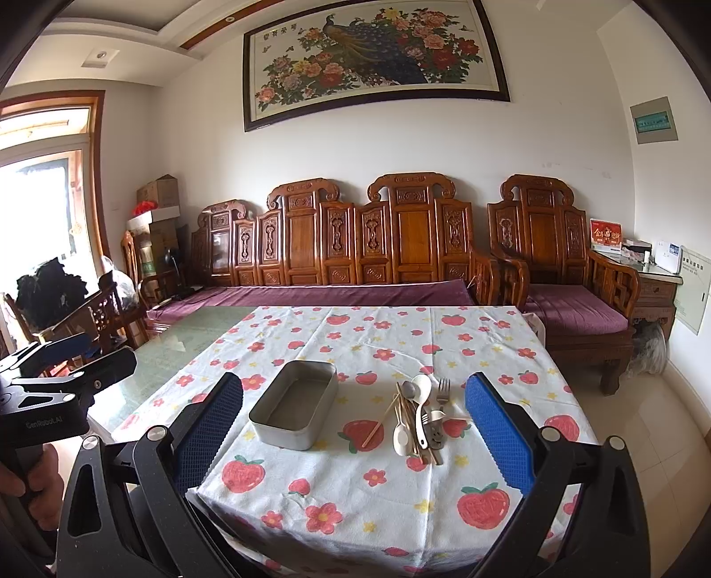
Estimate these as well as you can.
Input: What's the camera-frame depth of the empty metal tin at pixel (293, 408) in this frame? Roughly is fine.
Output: ~21in.
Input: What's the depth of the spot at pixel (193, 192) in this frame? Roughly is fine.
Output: ~75in.
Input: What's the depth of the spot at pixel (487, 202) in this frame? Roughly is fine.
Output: ~57in.
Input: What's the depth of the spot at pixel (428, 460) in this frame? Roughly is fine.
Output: ~15in.
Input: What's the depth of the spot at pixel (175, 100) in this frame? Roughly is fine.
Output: ~64in.
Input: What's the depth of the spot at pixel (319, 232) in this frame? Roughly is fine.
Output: ~66in.
